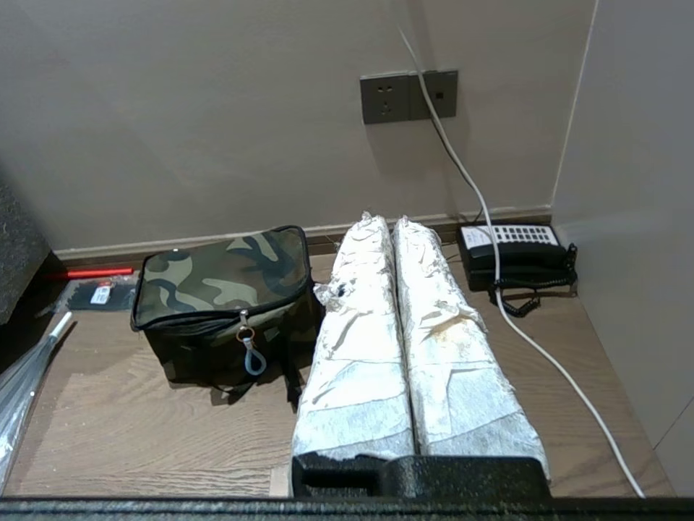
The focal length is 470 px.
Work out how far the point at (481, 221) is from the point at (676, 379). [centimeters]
51 centimeters

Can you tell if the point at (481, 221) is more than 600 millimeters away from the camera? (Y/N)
Y

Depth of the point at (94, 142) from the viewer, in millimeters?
912 millimeters

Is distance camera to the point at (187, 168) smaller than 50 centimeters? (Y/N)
N

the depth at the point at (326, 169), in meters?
0.96 meters

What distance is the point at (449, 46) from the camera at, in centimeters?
80 centimeters

